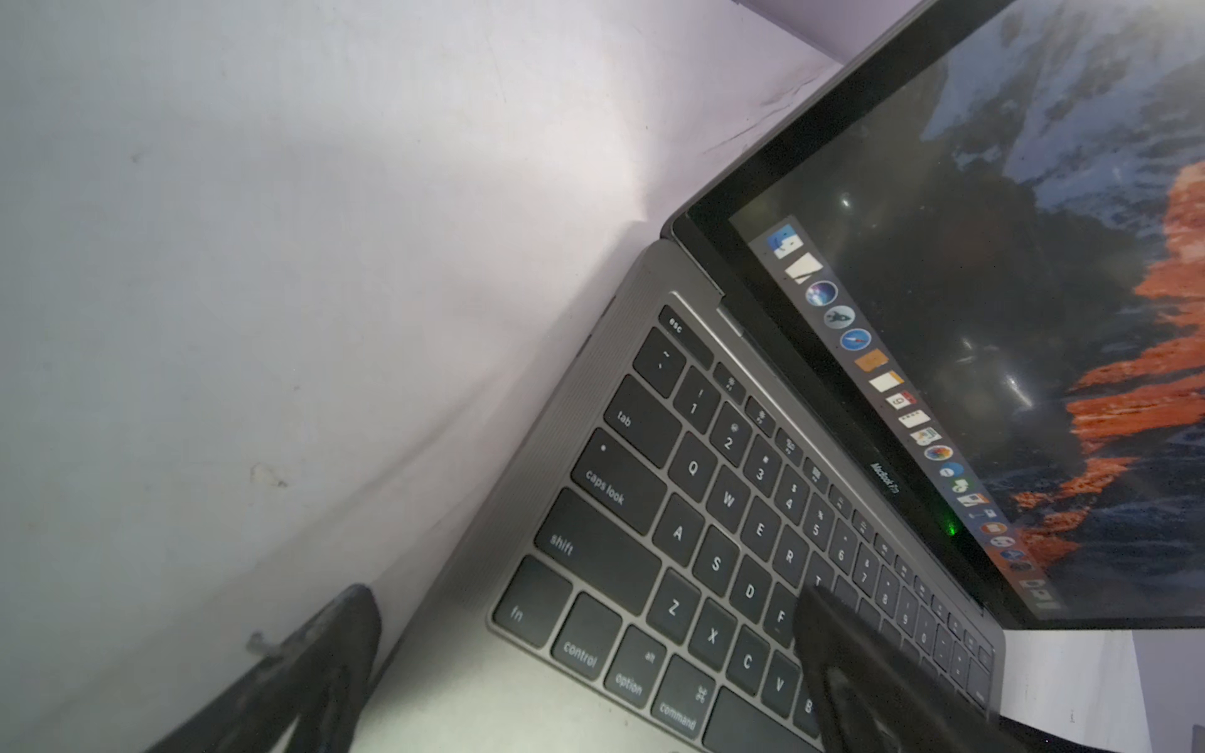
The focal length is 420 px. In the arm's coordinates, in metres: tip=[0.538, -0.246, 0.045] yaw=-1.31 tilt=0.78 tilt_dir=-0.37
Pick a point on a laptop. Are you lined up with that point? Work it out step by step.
Laptop: at (876, 398)
Where the gripper would land if lowered straight down: (551, 581)
Gap right in the image ~ 0.135 m
Gap up in the image ~ 0.050 m
Image right, in the arm's axes = (cos(yaw), sin(yaw)) = (cos(-1.31), sin(-1.31)) = (0.258, -0.966)
Image up, in the arm's axes = (-sin(yaw), cos(yaw)) = (0.966, 0.258)
Move = gap right * image right + gap up * image up = 0.135 * (0.258, -0.966) + 0.050 * (0.966, 0.258) = (0.083, -0.118) m
Target = tip + move = (0.538, -0.246) + (0.083, -0.118) = (0.621, -0.364) m
Length of the move = sqrt(0.083**2 + (-0.118)**2) = 0.144 m
Lined up (within 0.02 m)? 0.144 >= 0.02, so no
